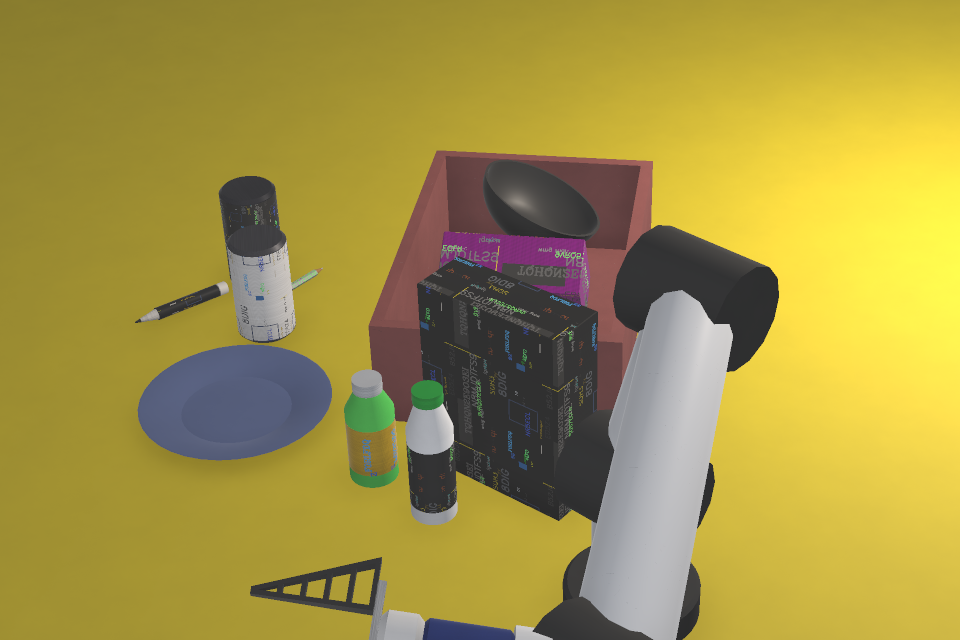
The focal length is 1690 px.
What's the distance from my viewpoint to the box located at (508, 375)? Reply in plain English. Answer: The estimated depth of the box located at (508, 375) from the camera is 5.2 ft.
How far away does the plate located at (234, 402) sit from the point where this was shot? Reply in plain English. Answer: As far as I can tell, the plate located at (234, 402) is 6.0 ft from the camera.
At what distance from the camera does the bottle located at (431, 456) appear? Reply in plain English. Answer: Seen from the camera, the bottle located at (431, 456) lies at a depth of 5.3 ft.
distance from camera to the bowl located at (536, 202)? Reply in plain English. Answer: As far as I can tell, the bowl located at (536, 202) is 6.5 ft from the camera.
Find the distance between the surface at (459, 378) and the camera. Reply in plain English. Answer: From where the picture was taken, the surface at (459, 378) is about 5.4 ft away.
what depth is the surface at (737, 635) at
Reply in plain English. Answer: The camera depth at the surface at (737, 635) is 5.0 ft.
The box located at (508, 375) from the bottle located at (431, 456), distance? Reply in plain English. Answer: From the box located at (508, 375) to the bottle located at (431, 456) it is 0.3 ft.
